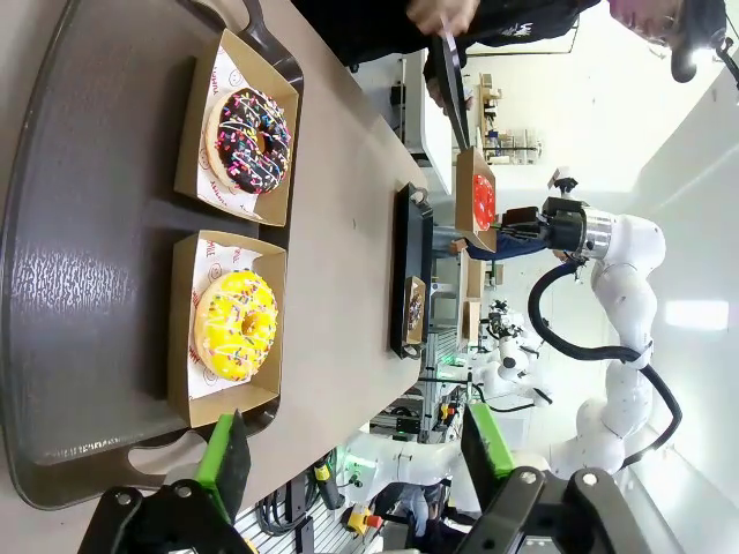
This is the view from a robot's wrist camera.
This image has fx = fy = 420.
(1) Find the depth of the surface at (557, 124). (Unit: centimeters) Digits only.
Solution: 446.2
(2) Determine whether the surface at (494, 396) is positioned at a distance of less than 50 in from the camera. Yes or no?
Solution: no
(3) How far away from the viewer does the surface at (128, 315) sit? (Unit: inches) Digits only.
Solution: 10.1
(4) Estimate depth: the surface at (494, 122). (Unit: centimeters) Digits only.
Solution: 478.5
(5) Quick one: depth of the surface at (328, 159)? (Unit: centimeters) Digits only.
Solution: 55.7
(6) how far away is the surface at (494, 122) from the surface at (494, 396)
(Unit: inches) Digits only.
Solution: 145.1
